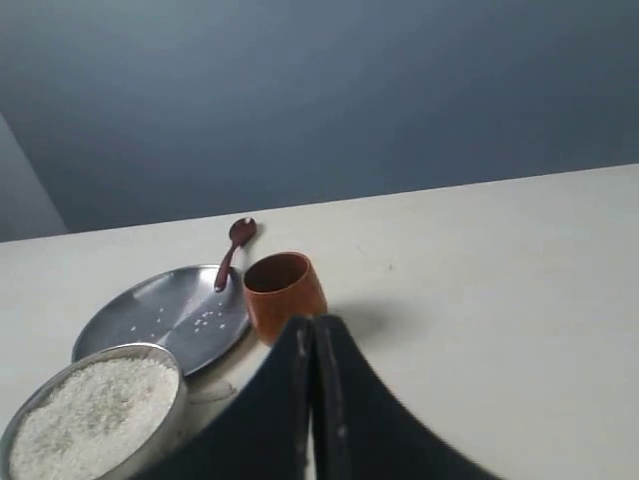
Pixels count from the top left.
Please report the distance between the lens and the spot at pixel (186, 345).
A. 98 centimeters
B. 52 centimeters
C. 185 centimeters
B

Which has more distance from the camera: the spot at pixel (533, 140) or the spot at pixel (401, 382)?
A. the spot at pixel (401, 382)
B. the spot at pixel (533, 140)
B

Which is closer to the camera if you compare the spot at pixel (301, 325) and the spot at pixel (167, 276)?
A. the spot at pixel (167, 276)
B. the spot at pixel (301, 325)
B

